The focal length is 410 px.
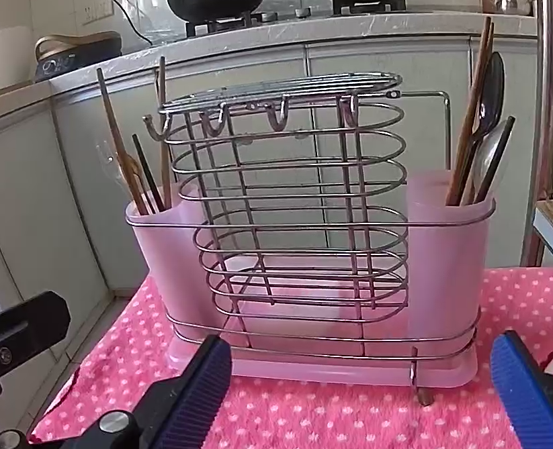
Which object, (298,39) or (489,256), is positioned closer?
(298,39)

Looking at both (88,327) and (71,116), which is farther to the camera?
(88,327)

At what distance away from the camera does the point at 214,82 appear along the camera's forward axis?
0.994 m

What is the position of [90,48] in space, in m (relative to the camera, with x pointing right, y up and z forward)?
(-0.591, 0.521, 1.091)

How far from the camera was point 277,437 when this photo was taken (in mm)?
295

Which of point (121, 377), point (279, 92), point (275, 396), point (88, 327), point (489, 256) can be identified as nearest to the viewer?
point (279, 92)

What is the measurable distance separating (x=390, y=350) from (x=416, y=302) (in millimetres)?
56

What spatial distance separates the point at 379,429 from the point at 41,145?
1162mm

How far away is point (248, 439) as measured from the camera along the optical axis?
297 mm

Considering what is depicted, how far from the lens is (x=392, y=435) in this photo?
272mm

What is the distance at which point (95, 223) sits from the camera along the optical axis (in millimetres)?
1250

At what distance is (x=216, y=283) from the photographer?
352mm

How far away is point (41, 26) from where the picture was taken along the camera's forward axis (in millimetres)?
1535

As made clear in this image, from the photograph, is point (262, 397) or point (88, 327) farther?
point (88, 327)

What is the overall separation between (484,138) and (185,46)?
2.938 feet

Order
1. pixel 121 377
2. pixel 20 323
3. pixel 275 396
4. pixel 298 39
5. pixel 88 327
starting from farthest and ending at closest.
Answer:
pixel 88 327 → pixel 298 39 → pixel 121 377 → pixel 275 396 → pixel 20 323

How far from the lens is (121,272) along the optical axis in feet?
4.362

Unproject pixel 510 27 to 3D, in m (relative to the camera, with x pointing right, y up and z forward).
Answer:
(0.532, 0.480, 0.788)

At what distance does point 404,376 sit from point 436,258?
0.102 meters

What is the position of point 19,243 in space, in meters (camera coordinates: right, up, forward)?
(-0.704, -0.047, 0.964)

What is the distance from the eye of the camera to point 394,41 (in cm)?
87.2

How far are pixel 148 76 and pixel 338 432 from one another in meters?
0.987

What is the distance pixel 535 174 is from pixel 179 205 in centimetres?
49.0
